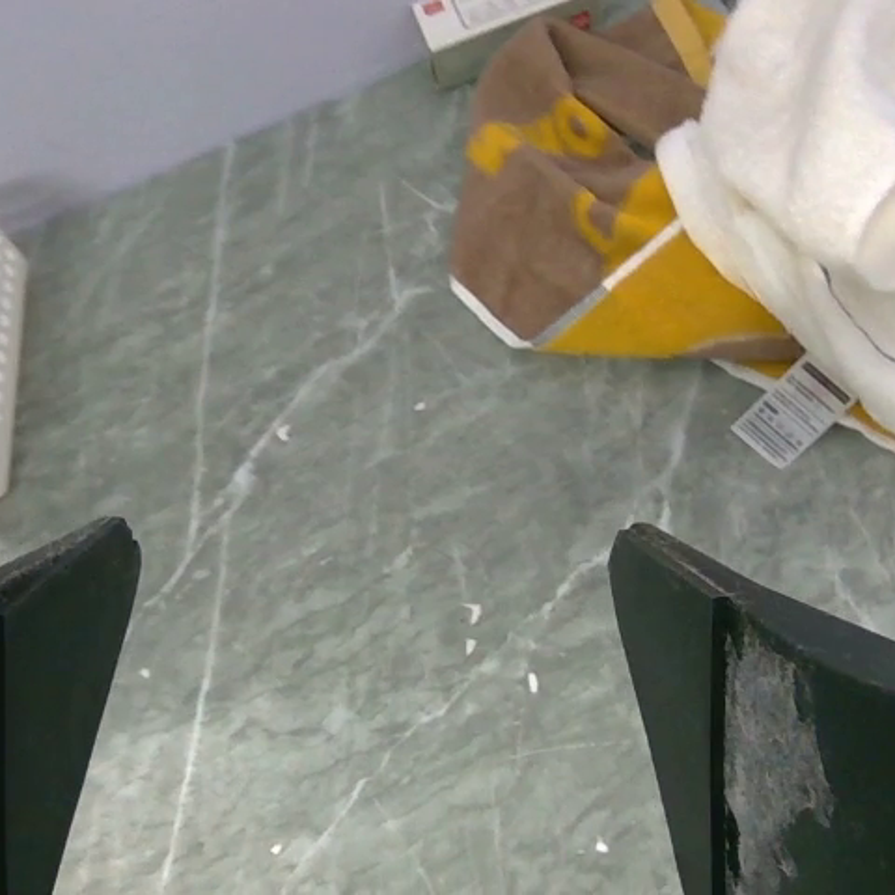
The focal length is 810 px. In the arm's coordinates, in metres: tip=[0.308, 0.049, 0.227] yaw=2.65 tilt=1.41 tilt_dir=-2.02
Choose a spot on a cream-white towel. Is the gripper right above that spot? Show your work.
Cream-white towel: pixel (886, 168)
Spot straight below the gripper: (531, 753)
Error right in the image: about 0.165 m
Error up in the image: about 0.189 m
Image right, in the arm's axes = (cos(yaw), sin(yaw)) = (cos(2.65), sin(2.65)) = (-0.882, 0.472)
Image up, in the arm's axes = (-sin(yaw), cos(yaw)) = (-0.472, -0.882)
Move = error right * image right + error up * image up = 0.165 * (-0.882, 0.472) + 0.189 * (-0.472, -0.882) = (-0.235, -0.089) m
Target = tip + move = (0.308, 0.049) + (-0.235, -0.089) = (0.073, -0.040) m
Length of the move = sqrt((-0.235)^2 + (-0.089)^2) = 0.251 m
Lined up (within 0.02 m)? 0.251 >= 0.02, so no
